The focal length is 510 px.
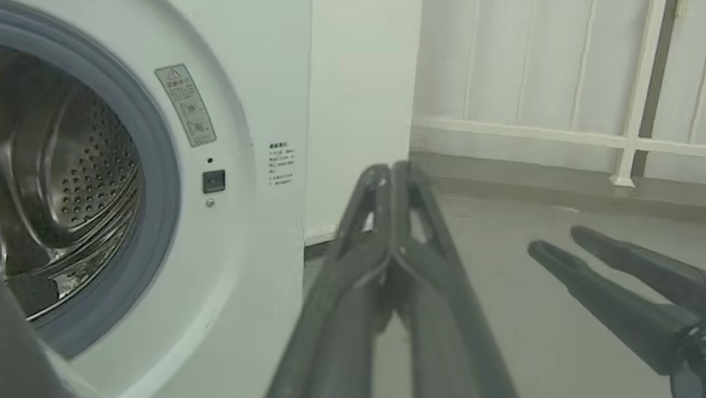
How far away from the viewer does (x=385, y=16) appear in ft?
4.01

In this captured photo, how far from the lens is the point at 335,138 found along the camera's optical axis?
4.223 feet

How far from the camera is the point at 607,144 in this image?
182.9cm

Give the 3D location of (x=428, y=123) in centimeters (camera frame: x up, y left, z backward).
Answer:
(29.5, -29.1, -198.4)

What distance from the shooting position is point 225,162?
533 millimetres

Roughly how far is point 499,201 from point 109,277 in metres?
1.42

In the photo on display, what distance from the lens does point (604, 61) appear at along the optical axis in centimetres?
173.5

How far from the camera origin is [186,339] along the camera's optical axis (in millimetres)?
571

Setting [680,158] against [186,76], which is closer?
[186,76]

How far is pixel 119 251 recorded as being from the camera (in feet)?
1.74

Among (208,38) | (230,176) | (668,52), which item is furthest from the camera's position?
(668,52)

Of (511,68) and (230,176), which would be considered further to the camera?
(511,68)

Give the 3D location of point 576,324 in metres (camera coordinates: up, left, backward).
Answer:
(-0.278, -0.493, -1.127)

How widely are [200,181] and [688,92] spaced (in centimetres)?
180.8

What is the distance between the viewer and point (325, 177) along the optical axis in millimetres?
1317

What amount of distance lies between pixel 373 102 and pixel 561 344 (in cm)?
71.0

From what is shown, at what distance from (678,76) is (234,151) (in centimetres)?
174.8

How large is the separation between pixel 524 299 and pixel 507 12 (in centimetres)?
105.7

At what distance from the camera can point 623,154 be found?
5.990 feet

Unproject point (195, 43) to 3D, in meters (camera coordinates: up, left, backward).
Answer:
(0.140, 0.143, -0.468)

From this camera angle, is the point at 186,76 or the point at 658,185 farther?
the point at 658,185

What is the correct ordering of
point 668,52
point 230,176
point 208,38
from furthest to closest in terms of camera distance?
point 668,52, point 230,176, point 208,38

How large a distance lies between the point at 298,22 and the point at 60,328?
0.36m
